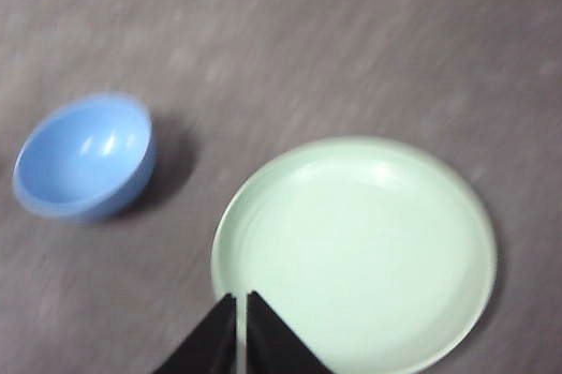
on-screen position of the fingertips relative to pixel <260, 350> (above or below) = above
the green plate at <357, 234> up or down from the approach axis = down
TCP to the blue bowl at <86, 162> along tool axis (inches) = 15.0
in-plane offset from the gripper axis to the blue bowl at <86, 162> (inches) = 6.3 left, then 3.2 down
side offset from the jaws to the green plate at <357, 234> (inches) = 3.7 right
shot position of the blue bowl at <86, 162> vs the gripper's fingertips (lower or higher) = higher
